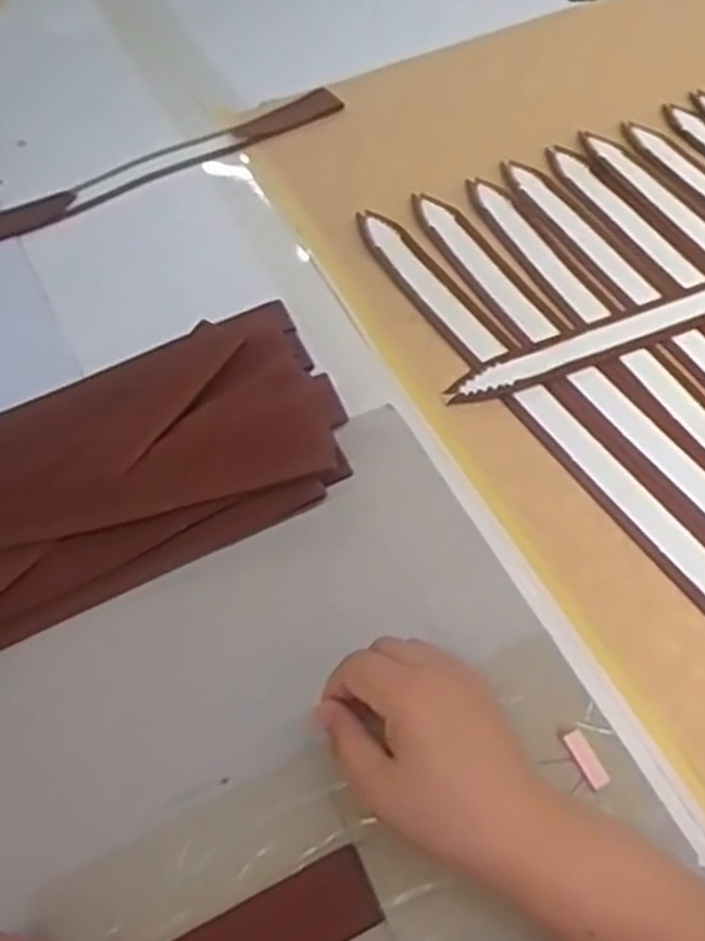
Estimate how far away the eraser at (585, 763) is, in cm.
42.7
